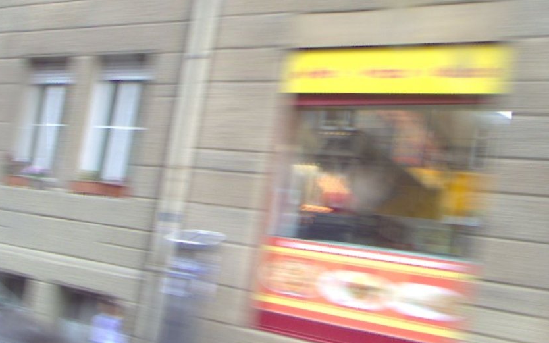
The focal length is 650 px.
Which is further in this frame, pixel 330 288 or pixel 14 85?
pixel 14 85

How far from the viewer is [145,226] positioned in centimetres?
782

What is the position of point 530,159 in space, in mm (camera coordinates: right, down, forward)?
(2232, -85, 5914)

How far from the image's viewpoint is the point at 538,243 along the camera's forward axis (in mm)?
5752

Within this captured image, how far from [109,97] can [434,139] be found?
16.5 ft

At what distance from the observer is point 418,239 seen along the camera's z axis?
11088 millimetres

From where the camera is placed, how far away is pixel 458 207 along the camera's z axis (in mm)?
11987

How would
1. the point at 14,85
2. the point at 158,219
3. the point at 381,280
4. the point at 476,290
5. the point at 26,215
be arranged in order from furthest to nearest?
the point at 14,85 → the point at 26,215 → the point at 158,219 → the point at 381,280 → the point at 476,290

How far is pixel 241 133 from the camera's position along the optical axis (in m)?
7.40

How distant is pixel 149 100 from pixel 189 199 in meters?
1.48

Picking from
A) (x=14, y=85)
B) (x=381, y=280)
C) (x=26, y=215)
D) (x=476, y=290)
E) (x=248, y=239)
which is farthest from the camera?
(x=14, y=85)

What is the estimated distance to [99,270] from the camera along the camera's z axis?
7980 mm

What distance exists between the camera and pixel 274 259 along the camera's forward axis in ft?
23.5

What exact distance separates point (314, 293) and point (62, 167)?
399 centimetres

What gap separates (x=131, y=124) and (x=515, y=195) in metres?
5.12

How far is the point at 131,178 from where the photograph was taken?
8112 mm

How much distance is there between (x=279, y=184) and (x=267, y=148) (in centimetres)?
40

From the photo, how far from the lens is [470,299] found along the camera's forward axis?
5.86 m

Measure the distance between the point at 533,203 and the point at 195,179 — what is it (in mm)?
3627

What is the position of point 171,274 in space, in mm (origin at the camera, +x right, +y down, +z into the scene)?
(-1113, 1055, 6869)

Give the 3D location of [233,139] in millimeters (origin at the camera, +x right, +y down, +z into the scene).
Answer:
(-477, -331, 7437)

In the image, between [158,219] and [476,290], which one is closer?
[476,290]

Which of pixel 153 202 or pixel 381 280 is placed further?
pixel 153 202
